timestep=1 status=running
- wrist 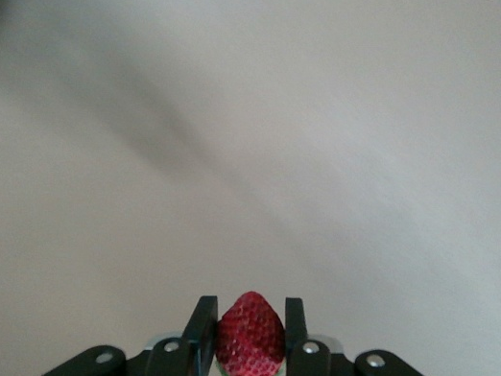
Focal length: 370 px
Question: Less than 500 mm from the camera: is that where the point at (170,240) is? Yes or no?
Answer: Yes.

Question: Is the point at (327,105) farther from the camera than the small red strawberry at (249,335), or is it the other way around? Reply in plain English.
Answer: The point at (327,105).

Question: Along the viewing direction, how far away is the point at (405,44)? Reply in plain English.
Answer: It's 258 mm away.

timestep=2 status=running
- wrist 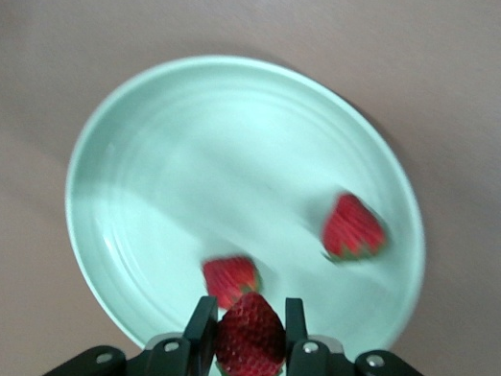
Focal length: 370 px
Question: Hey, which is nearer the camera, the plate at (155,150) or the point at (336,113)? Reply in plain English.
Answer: The point at (336,113) is in front.

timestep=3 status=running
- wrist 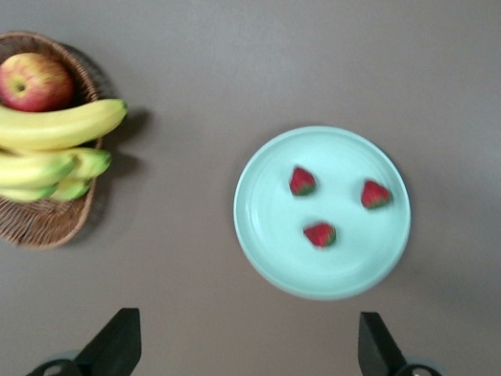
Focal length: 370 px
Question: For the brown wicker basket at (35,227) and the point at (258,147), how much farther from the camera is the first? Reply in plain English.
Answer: By about 90 mm.

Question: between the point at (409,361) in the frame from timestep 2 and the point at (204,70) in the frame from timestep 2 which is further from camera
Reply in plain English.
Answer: The farther one is the point at (409,361) in the frame from timestep 2.

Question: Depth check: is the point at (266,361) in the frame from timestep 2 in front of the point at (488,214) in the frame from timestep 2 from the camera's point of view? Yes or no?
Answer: Yes.

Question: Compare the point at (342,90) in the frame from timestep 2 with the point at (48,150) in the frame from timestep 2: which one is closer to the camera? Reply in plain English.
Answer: The point at (342,90) in the frame from timestep 2 is closer to the camera.

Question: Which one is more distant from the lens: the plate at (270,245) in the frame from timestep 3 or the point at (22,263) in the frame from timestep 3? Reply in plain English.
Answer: The point at (22,263) in the frame from timestep 3, it's more distant.

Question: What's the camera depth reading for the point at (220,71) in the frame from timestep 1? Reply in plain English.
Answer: The point at (220,71) in the frame from timestep 1 sits about 265 mm away.

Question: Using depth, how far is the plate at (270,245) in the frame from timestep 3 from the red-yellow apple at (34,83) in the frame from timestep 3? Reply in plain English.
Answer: Straight line: 327 mm.

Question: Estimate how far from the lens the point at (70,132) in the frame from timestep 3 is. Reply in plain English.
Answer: Depth: 425 mm.

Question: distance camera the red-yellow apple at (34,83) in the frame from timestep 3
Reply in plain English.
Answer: The depth is 428 mm.

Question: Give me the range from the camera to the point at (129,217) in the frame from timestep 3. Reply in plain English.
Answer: Close to 512 mm.

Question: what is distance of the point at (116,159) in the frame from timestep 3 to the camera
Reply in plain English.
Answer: Depth: 499 mm.

